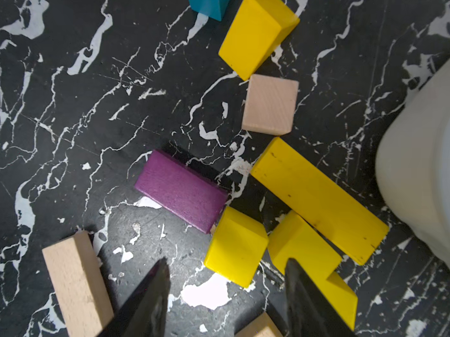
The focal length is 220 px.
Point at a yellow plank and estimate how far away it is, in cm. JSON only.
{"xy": [240, 240], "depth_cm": 12.6}
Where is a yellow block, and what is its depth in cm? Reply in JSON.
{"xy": [265, 20], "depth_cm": 12.8}
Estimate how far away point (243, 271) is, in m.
0.127
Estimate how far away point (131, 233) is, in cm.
15.8
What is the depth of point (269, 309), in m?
0.154
